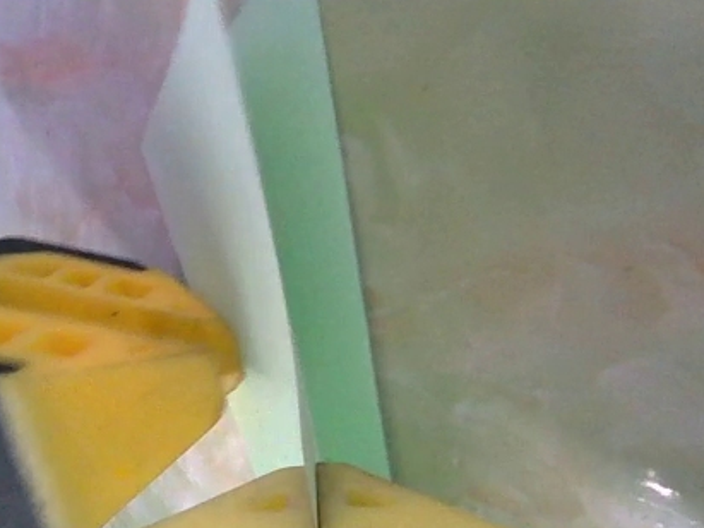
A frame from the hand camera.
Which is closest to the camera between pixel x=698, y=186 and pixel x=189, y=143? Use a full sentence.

Between pixel x=698, y=186 and pixel x=189, y=143, the one closer to the camera is pixel x=698, y=186.

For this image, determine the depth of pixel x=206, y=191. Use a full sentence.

The distance between the camera and pixel x=206, y=191 comes out to 0.157 metres.

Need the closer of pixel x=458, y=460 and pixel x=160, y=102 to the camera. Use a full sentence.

Between pixel x=458, y=460 and pixel x=160, y=102, the one closer to the camera is pixel x=458, y=460.

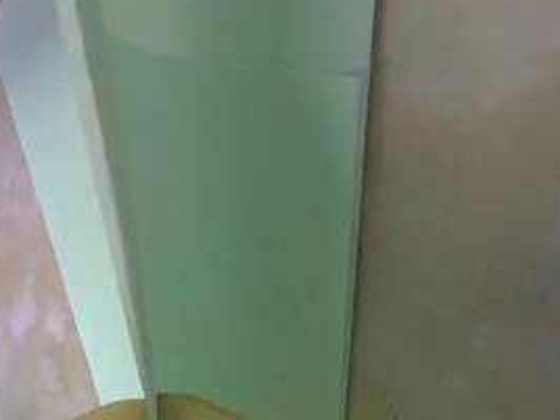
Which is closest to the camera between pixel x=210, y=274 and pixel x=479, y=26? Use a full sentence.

Between pixel x=210, y=274 and pixel x=479, y=26, the one closer to the camera is pixel x=479, y=26.

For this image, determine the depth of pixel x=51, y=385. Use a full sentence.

The distance between the camera and pixel x=51, y=385 comes out to 0.147 metres.

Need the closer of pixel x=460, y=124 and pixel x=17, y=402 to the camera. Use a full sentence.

Between pixel x=460, y=124 and pixel x=17, y=402, the one closer to the camera is pixel x=460, y=124.

